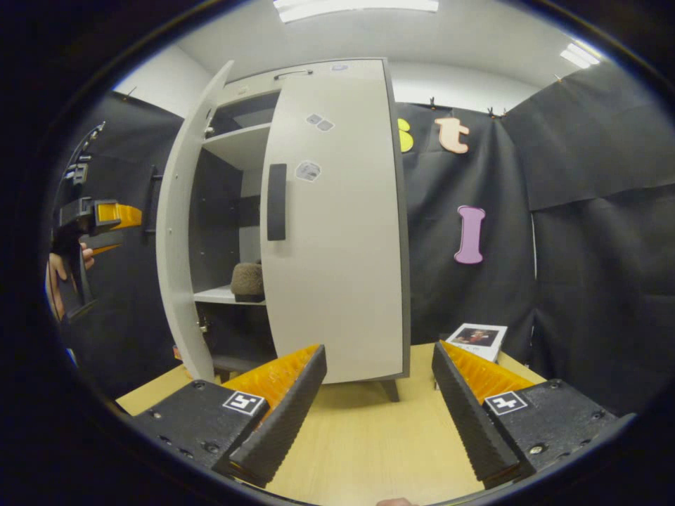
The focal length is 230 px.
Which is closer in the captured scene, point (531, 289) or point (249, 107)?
point (249, 107)

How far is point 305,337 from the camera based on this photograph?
37.6 cm

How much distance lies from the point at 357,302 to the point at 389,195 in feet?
0.778

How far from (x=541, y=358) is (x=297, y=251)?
1286mm

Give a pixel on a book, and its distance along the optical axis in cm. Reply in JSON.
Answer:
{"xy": [478, 337], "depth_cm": 56.7}

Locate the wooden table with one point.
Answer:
(375, 436)

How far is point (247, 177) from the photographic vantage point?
2.463 feet

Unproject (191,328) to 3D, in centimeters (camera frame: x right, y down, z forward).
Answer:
(-35.5, 19.3, 41.9)

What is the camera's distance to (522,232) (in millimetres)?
797

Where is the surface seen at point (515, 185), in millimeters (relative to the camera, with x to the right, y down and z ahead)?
(847, -394, 792)

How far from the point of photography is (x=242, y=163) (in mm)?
673

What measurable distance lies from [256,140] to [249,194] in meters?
0.266

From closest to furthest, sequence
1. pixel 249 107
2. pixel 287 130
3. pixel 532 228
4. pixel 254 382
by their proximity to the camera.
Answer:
1. pixel 254 382
2. pixel 287 130
3. pixel 249 107
4. pixel 532 228

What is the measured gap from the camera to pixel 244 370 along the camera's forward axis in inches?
17.31

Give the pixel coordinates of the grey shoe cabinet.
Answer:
[318, 77]

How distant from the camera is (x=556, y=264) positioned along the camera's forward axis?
0.635 metres

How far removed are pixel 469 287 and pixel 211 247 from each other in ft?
3.387

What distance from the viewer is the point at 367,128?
15.91 inches

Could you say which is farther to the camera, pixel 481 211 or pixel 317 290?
pixel 481 211

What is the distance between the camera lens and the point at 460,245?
897 millimetres
